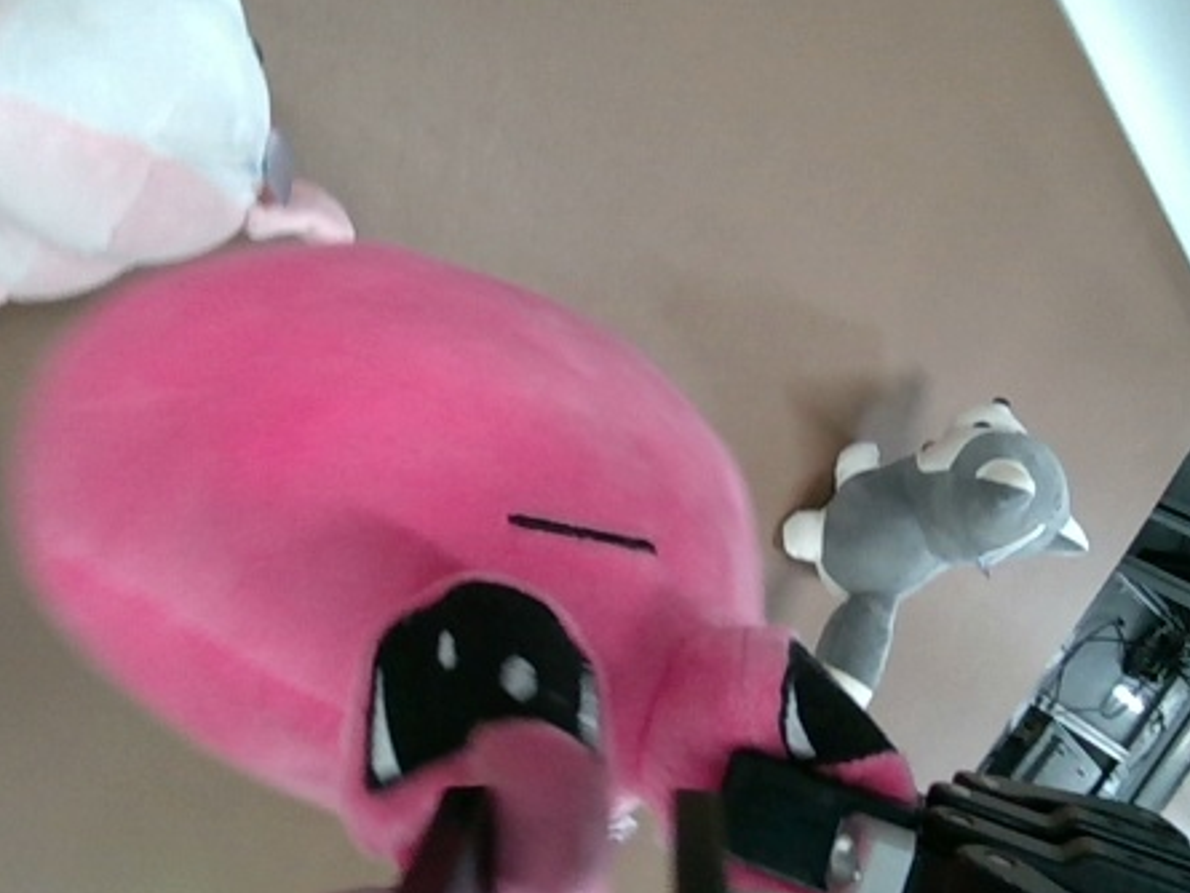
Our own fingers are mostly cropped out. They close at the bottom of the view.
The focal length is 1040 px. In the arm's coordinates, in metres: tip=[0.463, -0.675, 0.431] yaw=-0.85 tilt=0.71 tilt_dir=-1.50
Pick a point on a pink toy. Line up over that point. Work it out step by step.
Pink toy: pixel (389, 525)
Where the gripper would land: (579, 889)
Gap right in the picture: about 0.008 m (measured parallel to the ground, though from here the point appears left of the landing spot)
Gap up in the picture: about 0.023 m
Picture right, in the arm's axes = (cos(yaw), sin(yaw)) = (cos(-0.85), sin(-0.85)) = (0.660, -0.751)
Picture up, in the arm's axes = (-sin(yaw), cos(yaw)) = (0.751, 0.660)
Move = gap right * picture right + gap up * picture up = 0.008 * (0.660, -0.751) + 0.023 * (0.751, 0.660) = (0.023, 0.009) m
Target = tip + move = (0.463, -0.675) + (0.023, 0.009) = (0.486, -0.666) m
Distance to move = sqrt(0.023^2 + 0.009^2) = 0.025 m
Lined up to begin with (within 0.02 m)? 0.025 >= 0.02, so no
